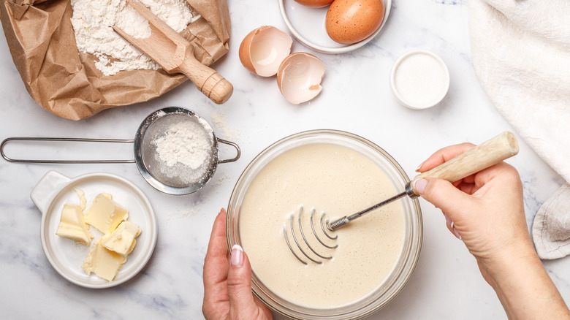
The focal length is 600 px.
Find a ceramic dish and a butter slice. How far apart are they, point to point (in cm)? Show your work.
Ceramic dish: pixel (77, 253), depth ≈ 63.1 cm
Butter slice: pixel (102, 262), depth ≈ 61.5 cm
Offset across the image ≈ 3.2 cm
Depth offset = 63.1 - 61.5 = 1.6 cm
Straight-line distance = sqrt(offset across the image^2 + depth offset^2) = sqrt(3.2^2 + 1.6^2) = 3.6 cm
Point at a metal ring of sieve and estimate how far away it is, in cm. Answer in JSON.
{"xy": [177, 170], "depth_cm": 62.0}
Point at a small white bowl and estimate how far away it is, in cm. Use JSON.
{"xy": [419, 80], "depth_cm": 62.2}
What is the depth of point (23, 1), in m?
0.58
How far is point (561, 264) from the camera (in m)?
0.63
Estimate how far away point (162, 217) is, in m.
0.64
